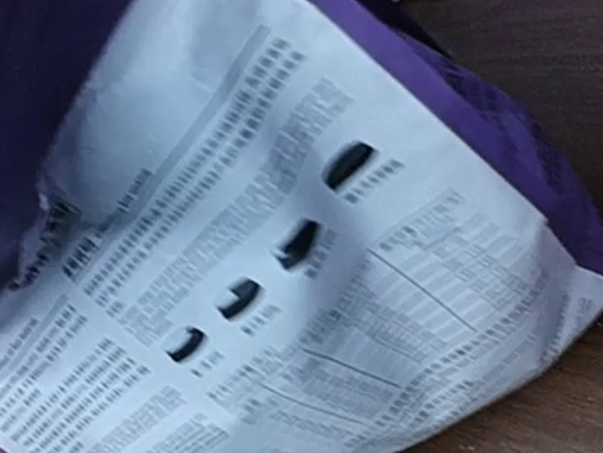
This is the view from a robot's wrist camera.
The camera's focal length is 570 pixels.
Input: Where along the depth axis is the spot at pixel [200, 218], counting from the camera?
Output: 16.4 centimetres
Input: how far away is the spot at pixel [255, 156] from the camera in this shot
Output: 15.5 centimetres
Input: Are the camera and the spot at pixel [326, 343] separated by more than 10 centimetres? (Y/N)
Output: Y
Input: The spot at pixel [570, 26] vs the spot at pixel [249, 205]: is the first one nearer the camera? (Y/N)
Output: N
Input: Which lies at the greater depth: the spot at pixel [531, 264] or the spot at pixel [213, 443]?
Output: the spot at pixel [213, 443]
